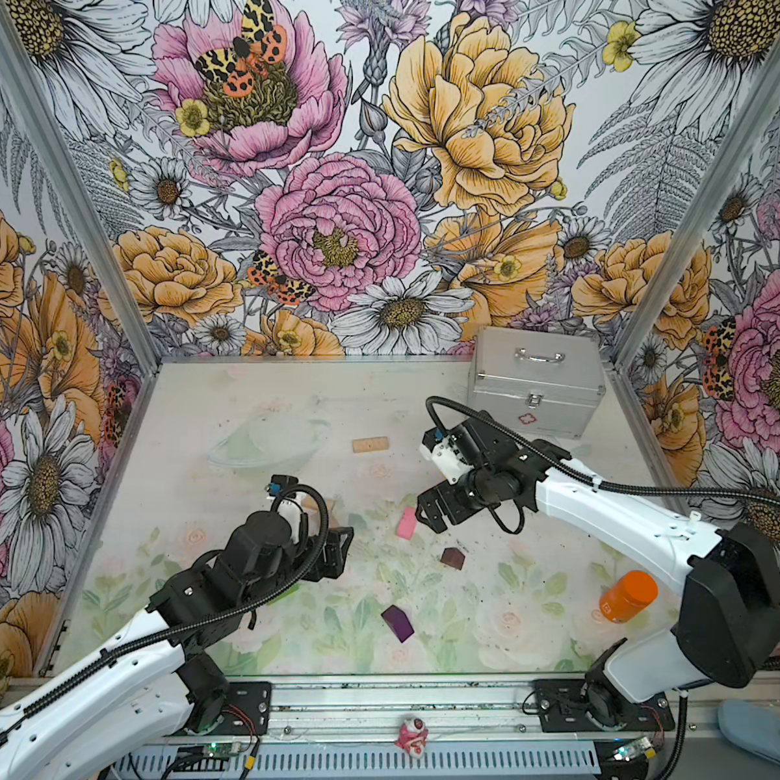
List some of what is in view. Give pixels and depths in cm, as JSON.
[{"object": "purple wood block", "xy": [397, 621], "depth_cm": 83.3}, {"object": "dark brown wood block", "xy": [452, 556], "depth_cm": 89.5}]
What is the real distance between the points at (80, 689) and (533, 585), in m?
0.70
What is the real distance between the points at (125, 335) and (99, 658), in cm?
84.3
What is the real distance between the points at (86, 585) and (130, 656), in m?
0.47
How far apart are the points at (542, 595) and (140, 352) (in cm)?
105.1
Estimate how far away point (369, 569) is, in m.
0.90
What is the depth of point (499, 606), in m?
0.87
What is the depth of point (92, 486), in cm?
102.1
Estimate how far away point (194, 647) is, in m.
0.54
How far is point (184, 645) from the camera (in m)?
0.52
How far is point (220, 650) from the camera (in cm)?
80.7
